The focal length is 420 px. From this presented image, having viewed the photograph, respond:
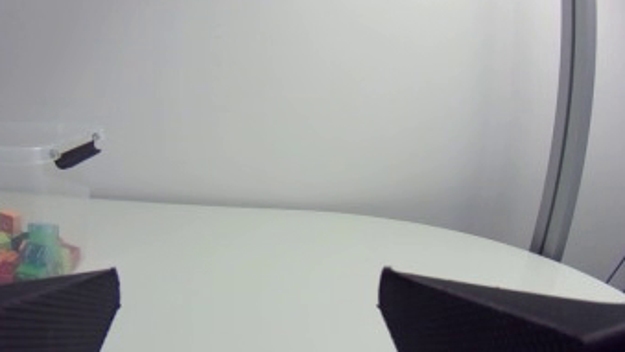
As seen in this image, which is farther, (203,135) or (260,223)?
(203,135)

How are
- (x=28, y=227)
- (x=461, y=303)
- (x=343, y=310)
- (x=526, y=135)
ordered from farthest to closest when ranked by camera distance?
(x=526, y=135) → (x=343, y=310) → (x=28, y=227) → (x=461, y=303)

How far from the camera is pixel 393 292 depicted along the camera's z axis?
9.6 centimetres

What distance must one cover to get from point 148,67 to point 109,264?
1.295 ft

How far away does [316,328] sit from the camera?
1.384ft

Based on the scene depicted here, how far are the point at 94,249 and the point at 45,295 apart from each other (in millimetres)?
541

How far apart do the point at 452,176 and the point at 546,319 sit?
85.7 centimetres

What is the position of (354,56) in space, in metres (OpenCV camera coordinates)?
(0.084, -0.227, 0.775)

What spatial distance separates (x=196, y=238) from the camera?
0.623 meters

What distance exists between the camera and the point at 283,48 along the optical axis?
0.752 meters

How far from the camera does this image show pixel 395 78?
2.619 feet

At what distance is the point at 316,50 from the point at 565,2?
1.568 feet

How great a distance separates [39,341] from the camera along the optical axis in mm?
58

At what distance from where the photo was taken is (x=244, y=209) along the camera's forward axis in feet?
2.578

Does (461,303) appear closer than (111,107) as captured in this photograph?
Yes

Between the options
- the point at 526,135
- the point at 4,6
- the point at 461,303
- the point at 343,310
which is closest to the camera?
the point at 461,303

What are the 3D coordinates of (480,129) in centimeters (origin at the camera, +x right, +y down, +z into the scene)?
(36.4, -9.7, 85.2)

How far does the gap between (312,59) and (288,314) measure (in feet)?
1.606

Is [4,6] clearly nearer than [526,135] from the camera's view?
Yes

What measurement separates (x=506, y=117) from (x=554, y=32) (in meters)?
0.250

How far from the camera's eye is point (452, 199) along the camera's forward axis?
880mm

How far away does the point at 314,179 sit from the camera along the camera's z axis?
0.822m

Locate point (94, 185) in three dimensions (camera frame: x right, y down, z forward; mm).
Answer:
(-431, 19, 756)
